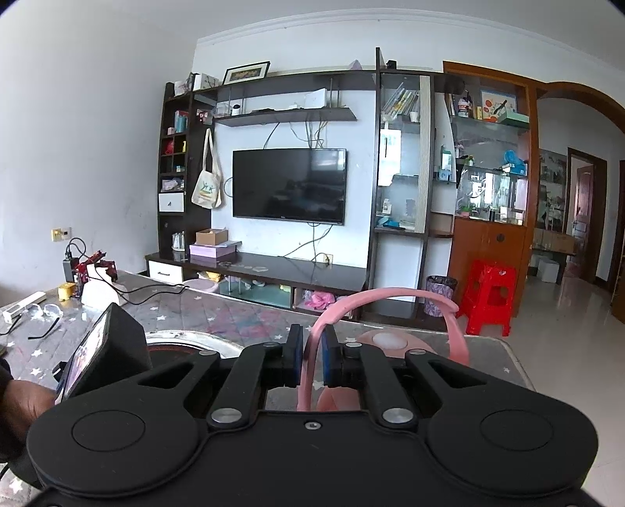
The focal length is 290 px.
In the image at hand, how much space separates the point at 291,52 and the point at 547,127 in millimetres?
3587

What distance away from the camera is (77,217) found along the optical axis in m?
1.74

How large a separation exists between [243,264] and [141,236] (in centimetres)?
108.4

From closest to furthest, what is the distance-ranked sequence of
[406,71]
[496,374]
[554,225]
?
[496,374], [406,71], [554,225]

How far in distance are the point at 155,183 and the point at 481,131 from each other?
121.75 inches

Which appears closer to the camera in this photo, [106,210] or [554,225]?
[106,210]

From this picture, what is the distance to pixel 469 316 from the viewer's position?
1.96 metres

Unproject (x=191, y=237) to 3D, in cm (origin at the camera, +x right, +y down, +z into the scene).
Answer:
(-115.1, -20.8, 262.2)

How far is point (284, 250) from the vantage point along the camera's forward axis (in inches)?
105.59

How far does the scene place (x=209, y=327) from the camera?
569 mm

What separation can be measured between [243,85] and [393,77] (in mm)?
1254

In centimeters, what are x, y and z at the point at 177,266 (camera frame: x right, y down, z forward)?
(-121.3, 7.1, 243.9)

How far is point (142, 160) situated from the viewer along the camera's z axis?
2304mm

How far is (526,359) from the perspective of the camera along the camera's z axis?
154.3 cm

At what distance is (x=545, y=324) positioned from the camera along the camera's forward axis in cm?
200.4

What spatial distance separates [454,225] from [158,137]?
282.3 centimetres

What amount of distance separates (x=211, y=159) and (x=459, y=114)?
230.1cm

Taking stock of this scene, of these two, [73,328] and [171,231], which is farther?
[171,231]

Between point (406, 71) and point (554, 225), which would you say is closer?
point (406, 71)

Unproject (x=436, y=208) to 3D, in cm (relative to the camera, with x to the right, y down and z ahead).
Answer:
(96.5, -39.2, 211.3)

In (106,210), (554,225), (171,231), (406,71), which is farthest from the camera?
(554,225)

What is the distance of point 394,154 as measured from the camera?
1963 mm

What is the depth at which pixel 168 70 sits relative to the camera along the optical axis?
2.26m
